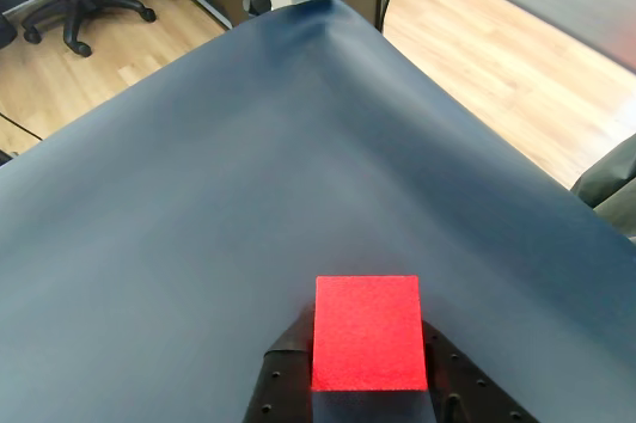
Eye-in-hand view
Input: Can you tell how far the red cube is from the camera?
Output: 11.3 cm, roughly.
Input: is the red cube thinner than 2 cm across
(Y/N)
Output: N
